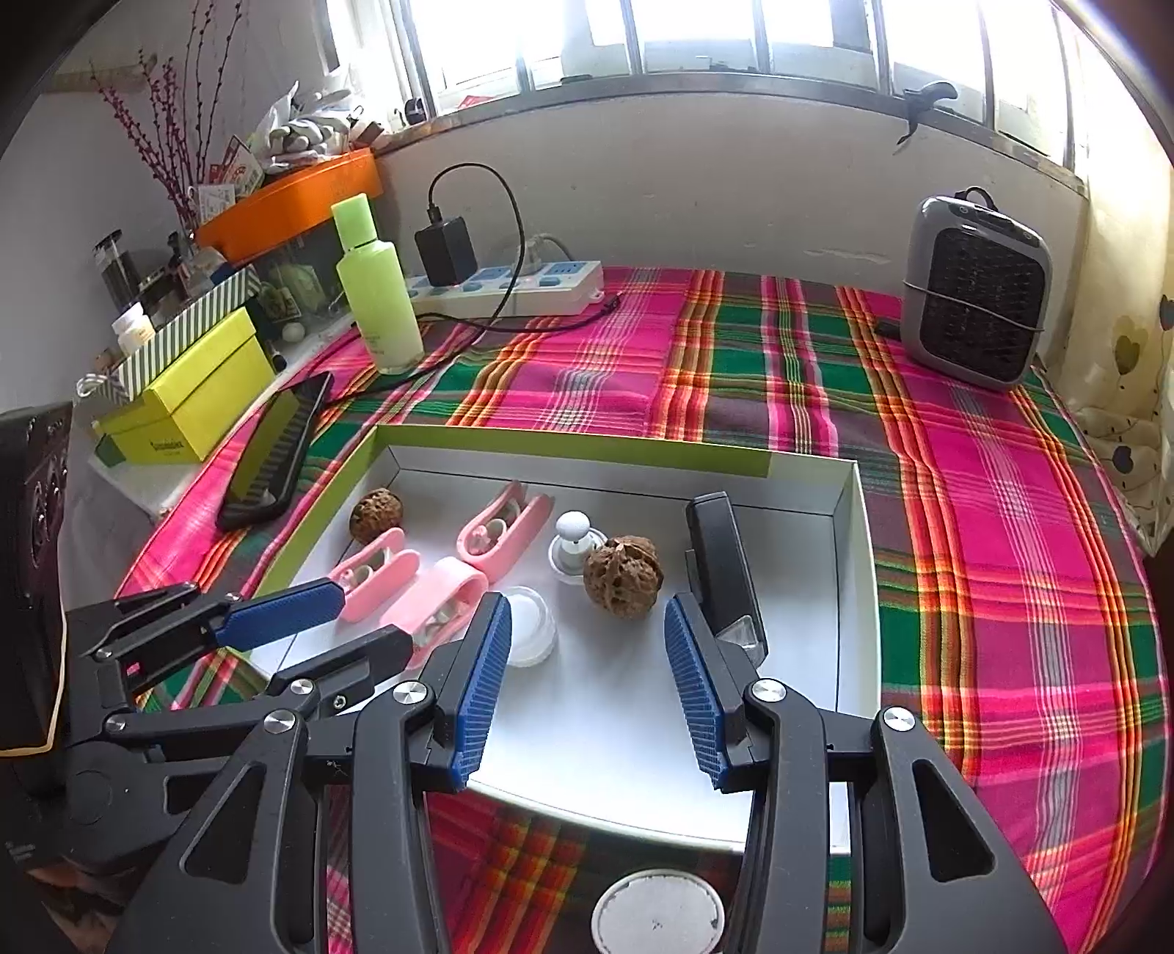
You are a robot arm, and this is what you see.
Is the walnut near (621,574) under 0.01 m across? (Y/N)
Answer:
N
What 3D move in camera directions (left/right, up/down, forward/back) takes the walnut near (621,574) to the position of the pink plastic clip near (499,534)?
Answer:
0.050 m left, 0.010 m up and 0.045 m forward
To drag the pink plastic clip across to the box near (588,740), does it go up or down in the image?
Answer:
down
